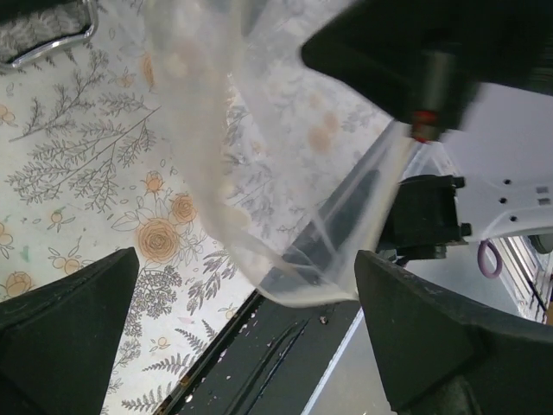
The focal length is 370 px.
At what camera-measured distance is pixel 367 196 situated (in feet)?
1.771

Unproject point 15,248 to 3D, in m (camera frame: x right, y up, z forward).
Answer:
(-0.197, -0.031, 0.266)

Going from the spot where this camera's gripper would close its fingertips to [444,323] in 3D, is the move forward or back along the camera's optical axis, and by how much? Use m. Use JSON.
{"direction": "back", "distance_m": 0.064}

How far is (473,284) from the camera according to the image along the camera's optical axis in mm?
679

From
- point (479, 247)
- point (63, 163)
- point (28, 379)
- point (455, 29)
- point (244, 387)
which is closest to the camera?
point (28, 379)

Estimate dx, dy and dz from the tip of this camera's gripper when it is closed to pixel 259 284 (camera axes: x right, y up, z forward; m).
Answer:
(-0.005, -0.061, 0.247)

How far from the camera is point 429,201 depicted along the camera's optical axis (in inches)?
15.25

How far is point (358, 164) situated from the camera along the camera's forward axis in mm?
542

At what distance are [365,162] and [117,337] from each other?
47.9cm

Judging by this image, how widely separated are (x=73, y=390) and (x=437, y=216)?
1.185ft

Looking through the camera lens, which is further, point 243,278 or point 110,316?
point 243,278

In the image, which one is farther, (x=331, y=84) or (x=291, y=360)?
(x=331, y=84)

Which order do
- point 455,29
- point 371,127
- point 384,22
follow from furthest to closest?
point 371,127
point 384,22
point 455,29

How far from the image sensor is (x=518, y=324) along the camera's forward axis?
0.262 feet

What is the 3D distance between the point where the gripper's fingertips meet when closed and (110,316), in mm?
54

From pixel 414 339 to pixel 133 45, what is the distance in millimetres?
367

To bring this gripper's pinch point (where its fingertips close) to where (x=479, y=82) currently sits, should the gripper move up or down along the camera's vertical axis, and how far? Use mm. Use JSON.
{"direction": "up", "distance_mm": 68}

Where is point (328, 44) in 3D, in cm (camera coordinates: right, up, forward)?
(2.7, 8.6, 19.8)

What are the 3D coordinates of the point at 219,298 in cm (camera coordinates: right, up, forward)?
(-5.7, -9.1, 36.6)

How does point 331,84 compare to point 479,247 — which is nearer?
point 331,84

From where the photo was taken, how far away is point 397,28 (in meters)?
0.167

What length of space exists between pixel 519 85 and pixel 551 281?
0.983 m

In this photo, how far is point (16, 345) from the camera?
0.069m

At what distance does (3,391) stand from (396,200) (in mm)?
392

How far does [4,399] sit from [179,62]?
0.371 m

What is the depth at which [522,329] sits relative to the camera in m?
0.074

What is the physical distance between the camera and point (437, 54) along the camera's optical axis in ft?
0.468
